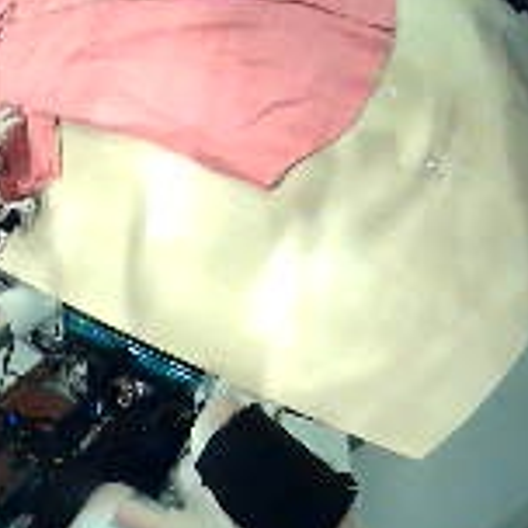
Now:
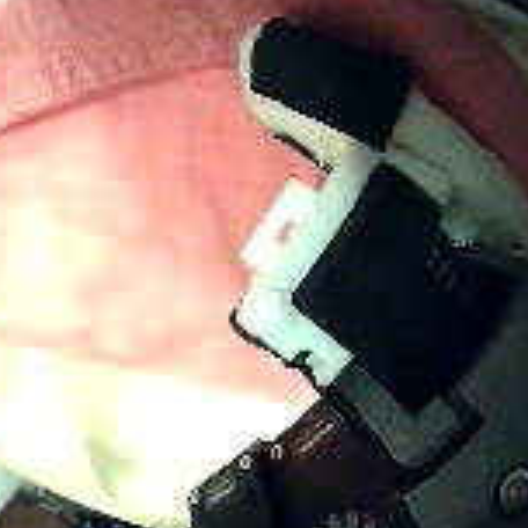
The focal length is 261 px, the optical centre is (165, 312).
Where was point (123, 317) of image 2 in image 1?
[192, 88]
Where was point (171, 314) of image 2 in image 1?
[231, 84]
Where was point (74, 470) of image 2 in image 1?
[108, 270]
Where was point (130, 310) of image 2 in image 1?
[199, 83]
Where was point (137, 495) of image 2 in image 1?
[164, 294]
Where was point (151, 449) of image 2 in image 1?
[191, 224]
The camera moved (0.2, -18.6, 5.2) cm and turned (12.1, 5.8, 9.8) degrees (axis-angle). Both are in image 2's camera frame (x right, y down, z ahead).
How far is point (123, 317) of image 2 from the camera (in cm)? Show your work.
Same point in image 1: (192, 88)
Lens distortion: too large to triangulate
Estimated depth ~ 21.0 cm
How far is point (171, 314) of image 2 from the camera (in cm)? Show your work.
Same point in image 1: (231, 84)
Lens distortion: too large to triangulate
Estimated depth ~ 19.7 cm
